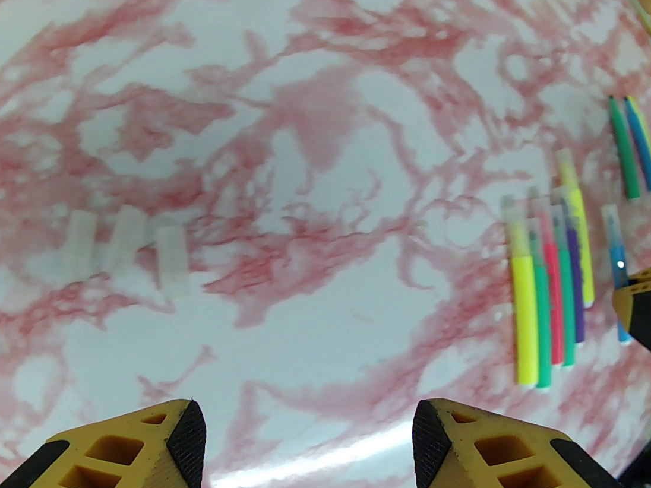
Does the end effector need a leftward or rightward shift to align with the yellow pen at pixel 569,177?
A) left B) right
B
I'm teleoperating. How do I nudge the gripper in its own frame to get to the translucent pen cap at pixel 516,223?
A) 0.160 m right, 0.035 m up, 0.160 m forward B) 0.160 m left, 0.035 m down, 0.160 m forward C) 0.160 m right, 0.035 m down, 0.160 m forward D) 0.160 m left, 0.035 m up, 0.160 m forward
C
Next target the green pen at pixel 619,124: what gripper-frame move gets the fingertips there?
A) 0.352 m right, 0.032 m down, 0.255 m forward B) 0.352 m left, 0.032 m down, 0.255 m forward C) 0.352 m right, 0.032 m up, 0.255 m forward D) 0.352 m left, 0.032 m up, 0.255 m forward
C
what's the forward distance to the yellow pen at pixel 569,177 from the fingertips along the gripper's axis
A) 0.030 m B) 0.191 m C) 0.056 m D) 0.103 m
B
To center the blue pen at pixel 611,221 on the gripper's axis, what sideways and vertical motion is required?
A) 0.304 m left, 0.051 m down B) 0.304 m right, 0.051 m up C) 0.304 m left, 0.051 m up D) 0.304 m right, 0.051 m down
D
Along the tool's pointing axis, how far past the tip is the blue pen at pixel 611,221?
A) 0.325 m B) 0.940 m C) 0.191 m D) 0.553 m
C
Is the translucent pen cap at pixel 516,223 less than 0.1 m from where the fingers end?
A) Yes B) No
B
